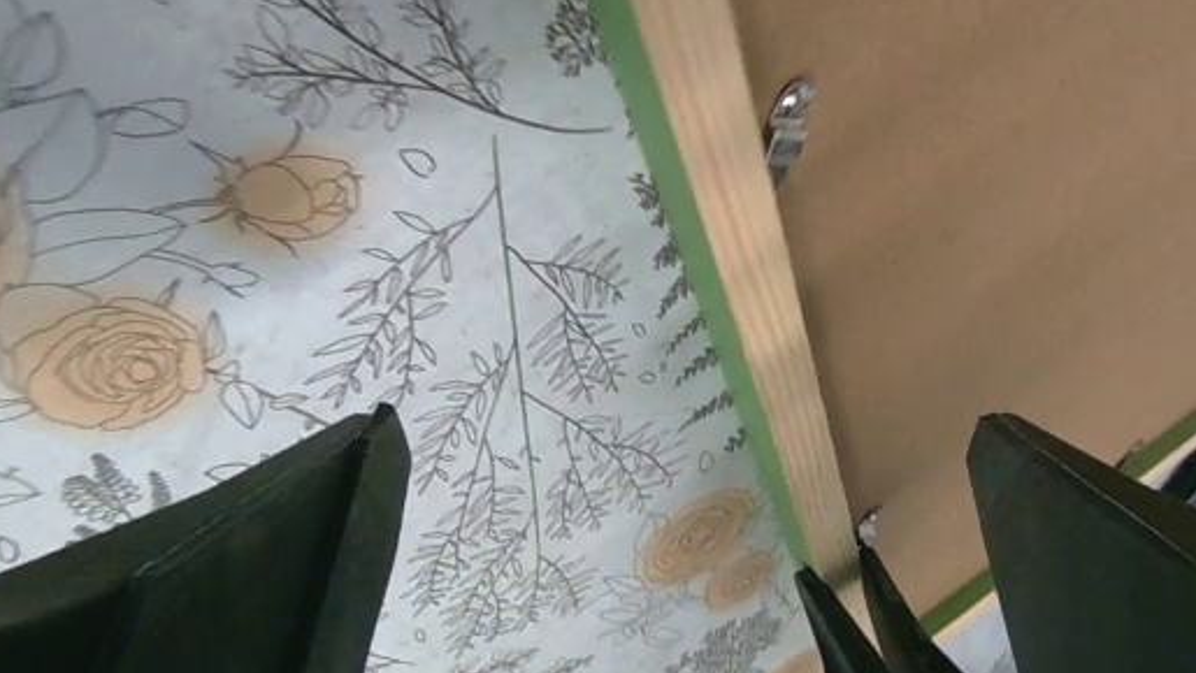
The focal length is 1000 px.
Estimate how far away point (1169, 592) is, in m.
0.087
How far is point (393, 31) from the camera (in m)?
0.148
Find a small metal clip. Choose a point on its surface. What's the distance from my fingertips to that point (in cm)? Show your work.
Where the fingertips would meet: pixel (686, 420), depth ≈ 14.9 cm
Small metal clip: pixel (795, 98), depth ≈ 18.7 cm
Ahead = object depth − fingertip depth = 18.7 − 14.9 = 3.8 cm
Right of the fingertips ≈ 2.0 cm
Down from the fingertips ≈ -5.5 cm
Straight-line distance = √(ahead² + right² + down²) = √(3.8² + 2.0² + (-5.5)²) = 7.0 cm
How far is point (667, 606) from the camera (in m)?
0.308
